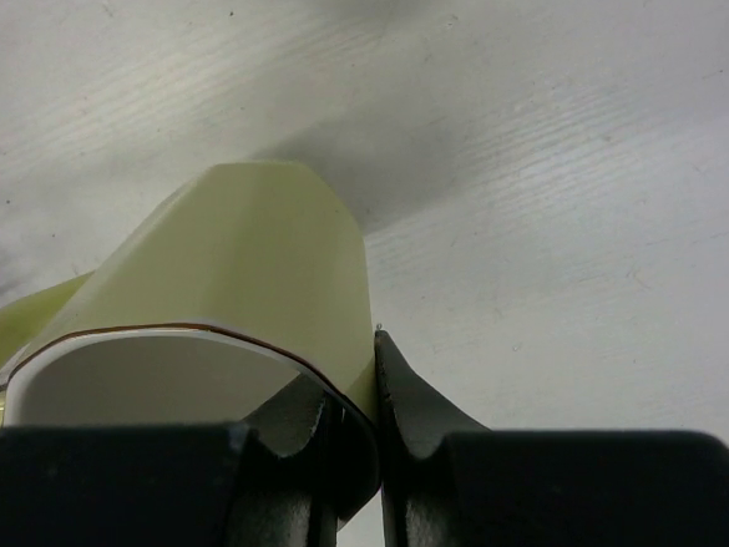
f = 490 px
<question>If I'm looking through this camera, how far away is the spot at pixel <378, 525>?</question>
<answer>Estimated at 31.0 cm.</answer>
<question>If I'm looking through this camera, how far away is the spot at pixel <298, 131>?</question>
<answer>Estimated at 20.0 cm.</answer>
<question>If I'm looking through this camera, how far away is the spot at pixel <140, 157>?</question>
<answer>Estimated at 21.3 cm.</answer>
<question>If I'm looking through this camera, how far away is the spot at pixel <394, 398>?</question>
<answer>Estimated at 9.4 cm.</answer>
